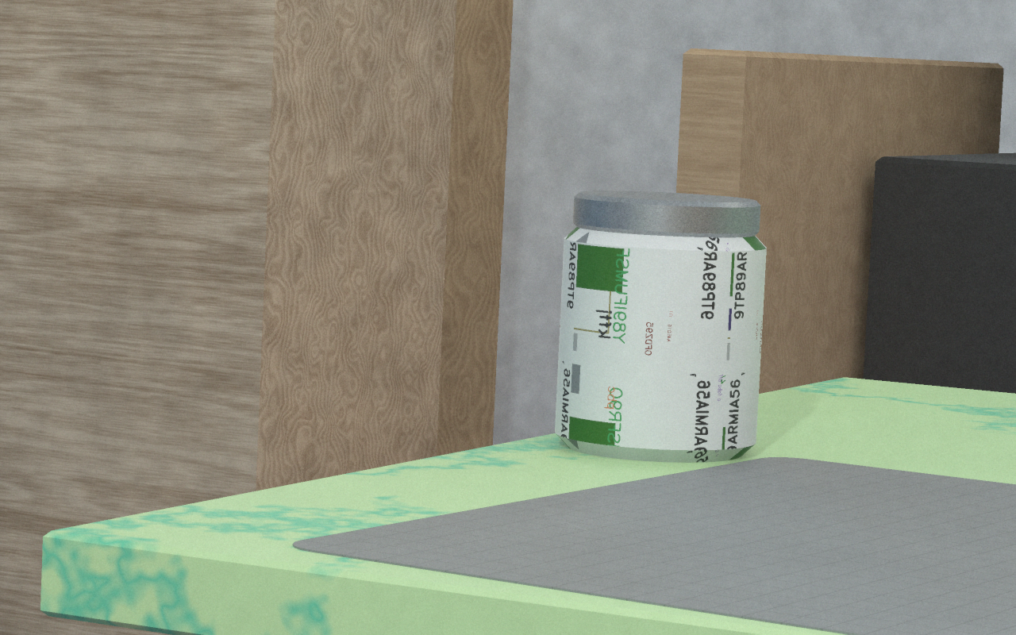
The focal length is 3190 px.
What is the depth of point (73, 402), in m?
2.56
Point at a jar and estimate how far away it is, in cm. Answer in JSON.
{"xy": [660, 326], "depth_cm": 132.2}
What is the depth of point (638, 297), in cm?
132.3
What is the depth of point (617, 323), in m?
1.33
